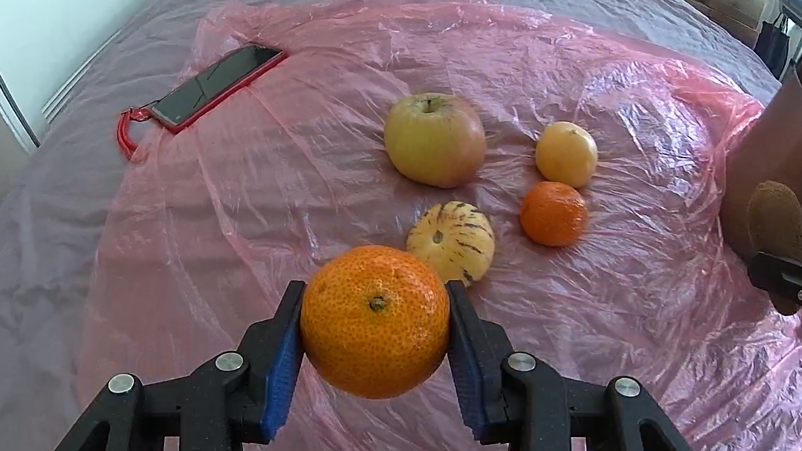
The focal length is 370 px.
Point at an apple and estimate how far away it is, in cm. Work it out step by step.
Pixel: (434, 139)
Edge pixels: (384, 140), (485, 140)
Size in pixels = 485 - 384 = 101 px
Real size: about 7.2 cm
Distance from the camera = focal length * real size / size in pixels = 370 * 7.2 / 101 = 26.4 cm
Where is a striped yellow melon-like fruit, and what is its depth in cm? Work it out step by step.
Pixel: (453, 241)
Edge pixels: (423, 213), (488, 269)
Size in pixels = sqrt((488 - 423)^2 + (269 - 213)^2) = 86 px
Real size: about 5.0 cm
Distance from the camera = focal length * real size / size in pixels = 370 * 5.0 / 86 = 21.5 cm
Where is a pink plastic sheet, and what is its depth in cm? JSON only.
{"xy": [262, 211], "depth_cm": 24.3}
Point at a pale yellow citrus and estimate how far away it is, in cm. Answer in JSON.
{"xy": [566, 153], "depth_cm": 24.9}
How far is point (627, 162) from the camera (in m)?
0.262
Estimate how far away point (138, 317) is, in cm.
19.4
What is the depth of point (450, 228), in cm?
20.4
